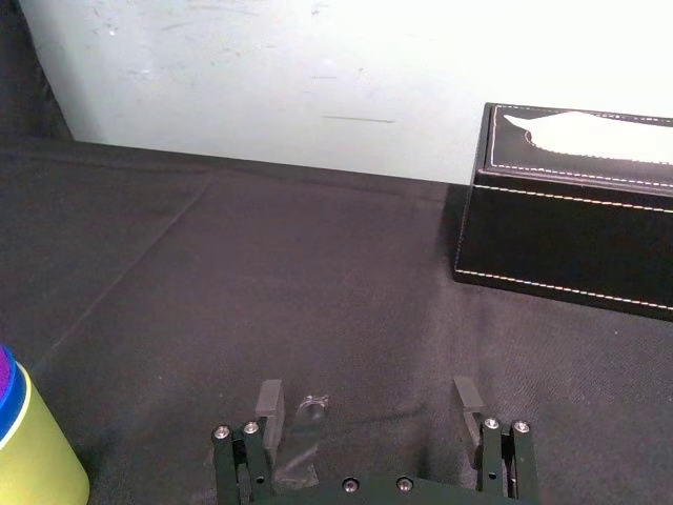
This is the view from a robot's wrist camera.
Taking depth into account, pixel (x=85, y=475) and pixel (x=221, y=188) are 11.6 inches apart.
The yellow-green cup located at (x=28, y=447) sits 6.2 inches from the camera.
The z-distance from the camera to pixel (x=221, y=188) is 17.3 inches.
